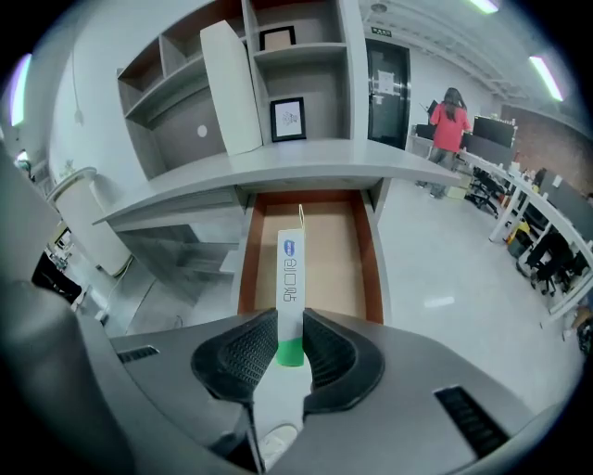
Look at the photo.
Query: Please report how much more distance separates the camera from the spot at pixel column 310, row 116 than from the spot at pixel column 323, row 239.
[1] 53.0 centimetres
[2] 16.4 centimetres
[3] 24.2 centimetres
[4] 35.8 centimetres
Result: 2
Query: Checking: how far is the spot at pixel column 390, row 198 from my camera right now?
[1] 149.5 centimetres
[2] 274.9 centimetres
[3] 44.2 centimetres
[4] 81.3 centimetres
Result: 1
Query: Depth estimate for the spot at pixel column 349, row 286, please.
[1] 4.5 centimetres
[2] 9.3 centimetres
[3] 2.2 centimetres
[4] 19.1 centimetres
Result: 4
Query: In this image, which is closer: the spot at pixel column 249, row 306 or the spot at pixel column 393, row 234?
[1] the spot at pixel column 393, row 234
[2] the spot at pixel column 249, row 306
Result: 2
Query: How far do you reckon the spot at pixel column 249, row 306 is from the spot at pixel column 390, row 198?
[1] 125.1 centimetres
[2] 429.6 centimetres
[3] 188.7 centimetres
[4] 284.7 centimetres
Result: 3
Query: How far away does the spot at pixel column 364, row 263 sit from the point where this was shot?
[1] 36.0 centimetres
[2] 19.3 centimetres
Result: 2
